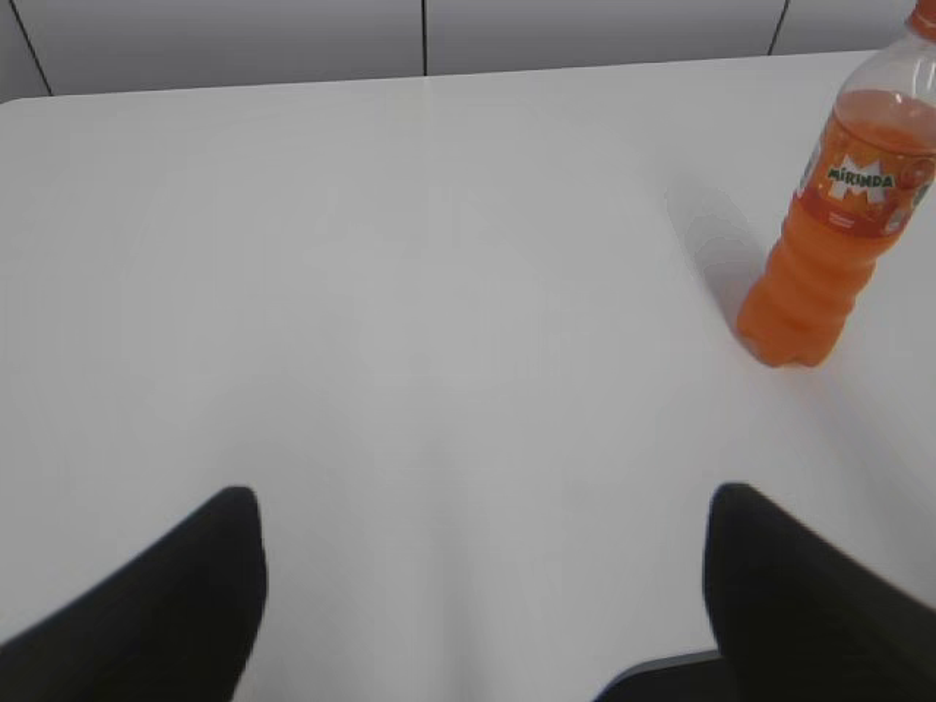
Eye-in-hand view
1. How far ahead of the fingertips, in the direction they point, is the bottle located at column 866, row 182? Round it.
Approximately 23 cm.
2. How far ahead of the fingertips, in the direction they point, is the orange cap located at column 917, row 25? Round it.
Approximately 22 cm.
3. What's the planar correction from the current tool axis to the bottle located at column 866, row 182? Round it.
17 cm to the right, 2 cm up.
4. how much to move the arm left or right and up or down so it lines up with the orange cap located at column 917, row 25
Round it.
18 cm to the right, 8 cm up.
